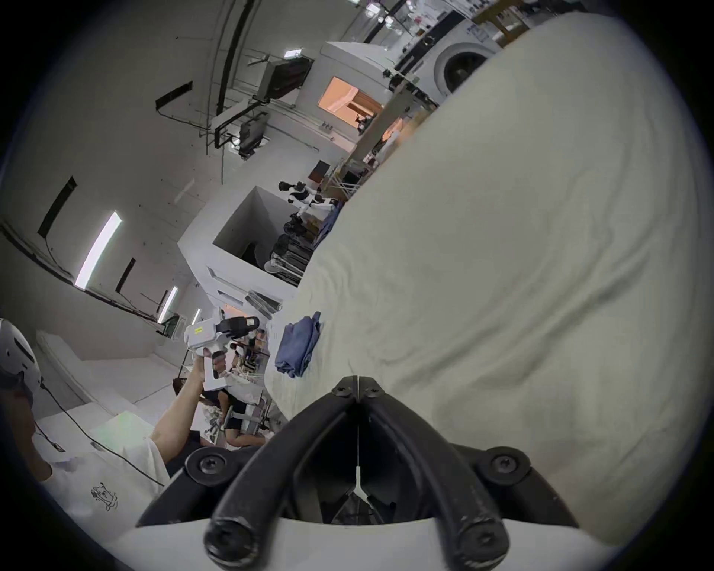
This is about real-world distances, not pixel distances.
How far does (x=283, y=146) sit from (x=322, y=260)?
6177 mm

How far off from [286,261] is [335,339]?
177.55 inches

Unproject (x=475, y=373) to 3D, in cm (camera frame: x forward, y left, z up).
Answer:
(14.7, -9.8, -7.2)

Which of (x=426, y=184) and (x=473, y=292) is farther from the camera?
(x=426, y=184)

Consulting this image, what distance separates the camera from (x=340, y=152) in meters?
5.332

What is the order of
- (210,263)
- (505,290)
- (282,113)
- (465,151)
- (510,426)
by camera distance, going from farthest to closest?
(282,113), (210,263), (465,151), (505,290), (510,426)

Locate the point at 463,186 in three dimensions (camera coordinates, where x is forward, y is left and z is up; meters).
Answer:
(0.272, -0.162, 0.150)

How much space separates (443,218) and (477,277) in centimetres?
13.2

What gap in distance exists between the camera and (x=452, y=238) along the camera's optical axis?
25.2cm

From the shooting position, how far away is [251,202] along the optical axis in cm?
488.6

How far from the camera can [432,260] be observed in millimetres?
269

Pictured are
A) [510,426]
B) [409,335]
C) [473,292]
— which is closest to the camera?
[510,426]

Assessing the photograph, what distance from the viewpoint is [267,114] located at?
4345 mm

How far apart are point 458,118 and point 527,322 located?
1.843ft

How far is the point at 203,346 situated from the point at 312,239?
4887mm

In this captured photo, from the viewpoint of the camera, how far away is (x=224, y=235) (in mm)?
4228

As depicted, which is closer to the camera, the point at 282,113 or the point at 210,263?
the point at 210,263

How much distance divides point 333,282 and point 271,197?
518.7 centimetres

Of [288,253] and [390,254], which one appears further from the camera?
[288,253]

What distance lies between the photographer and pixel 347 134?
5332 mm

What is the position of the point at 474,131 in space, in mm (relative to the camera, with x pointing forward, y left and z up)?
(304, -235, 307)

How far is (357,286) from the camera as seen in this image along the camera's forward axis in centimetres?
45.6

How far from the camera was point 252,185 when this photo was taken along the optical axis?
4.509 meters
